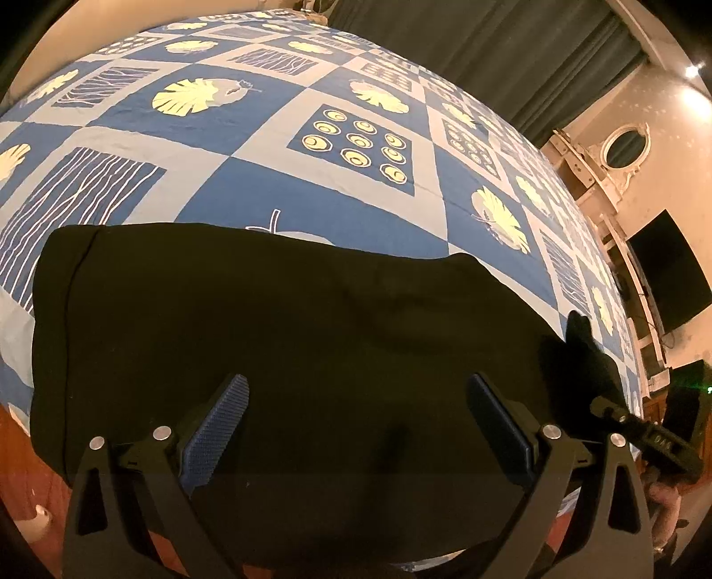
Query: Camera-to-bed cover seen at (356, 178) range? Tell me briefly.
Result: Around 0.251 m.
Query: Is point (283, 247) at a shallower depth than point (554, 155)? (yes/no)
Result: Yes
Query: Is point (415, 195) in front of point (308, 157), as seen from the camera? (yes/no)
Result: No
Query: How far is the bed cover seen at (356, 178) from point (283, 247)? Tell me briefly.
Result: Estimated: 0.137 m.
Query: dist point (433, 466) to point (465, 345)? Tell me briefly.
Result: Around 0.086 m, point to point.
